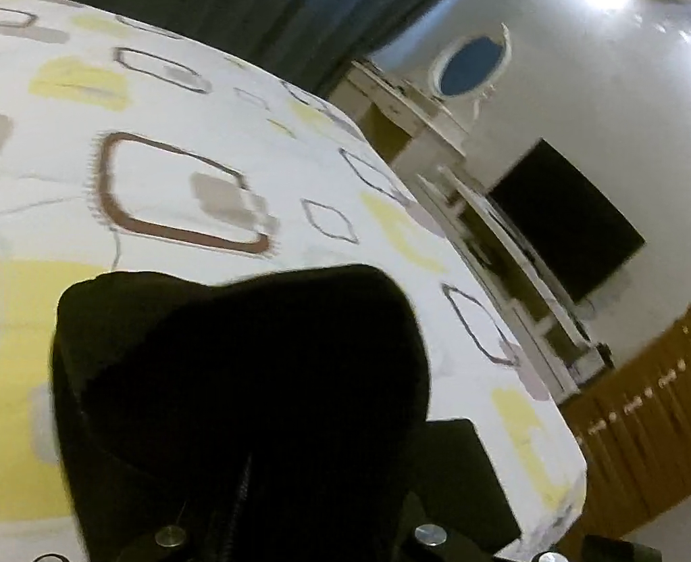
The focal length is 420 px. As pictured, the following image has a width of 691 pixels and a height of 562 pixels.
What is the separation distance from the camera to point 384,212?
100.0 cm

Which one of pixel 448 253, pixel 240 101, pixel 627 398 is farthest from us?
pixel 627 398

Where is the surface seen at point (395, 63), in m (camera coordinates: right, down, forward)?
(0.468, -1.899, 3.222)

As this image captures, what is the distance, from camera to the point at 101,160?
42.4 cm

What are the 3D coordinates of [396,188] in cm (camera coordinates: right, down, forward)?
(16.7, -30.4, 132.4)

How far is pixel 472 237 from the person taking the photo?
223.8cm

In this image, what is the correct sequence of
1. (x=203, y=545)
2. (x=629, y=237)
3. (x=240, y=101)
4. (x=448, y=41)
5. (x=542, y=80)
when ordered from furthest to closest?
(x=448, y=41) > (x=542, y=80) > (x=629, y=237) > (x=240, y=101) > (x=203, y=545)

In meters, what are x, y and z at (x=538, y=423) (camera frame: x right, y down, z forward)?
(0.413, 0.280, 0.765)

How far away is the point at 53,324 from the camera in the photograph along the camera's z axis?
24.6 centimetres

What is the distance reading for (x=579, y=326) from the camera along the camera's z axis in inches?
70.53

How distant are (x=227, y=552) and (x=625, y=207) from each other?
2448 millimetres

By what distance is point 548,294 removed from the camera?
1818mm

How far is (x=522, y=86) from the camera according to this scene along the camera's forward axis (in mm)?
2456

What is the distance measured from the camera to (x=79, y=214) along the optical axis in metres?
0.342

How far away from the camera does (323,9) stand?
2.690 metres

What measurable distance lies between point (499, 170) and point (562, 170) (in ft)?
1.697

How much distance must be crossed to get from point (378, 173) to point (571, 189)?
4.276 feet

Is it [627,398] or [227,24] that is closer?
[627,398]

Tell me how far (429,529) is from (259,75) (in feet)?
5.158

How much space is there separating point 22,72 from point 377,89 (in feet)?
8.750

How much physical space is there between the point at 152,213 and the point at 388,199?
796 mm

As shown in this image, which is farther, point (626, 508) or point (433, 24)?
point (433, 24)

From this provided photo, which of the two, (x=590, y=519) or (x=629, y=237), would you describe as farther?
(x=629, y=237)
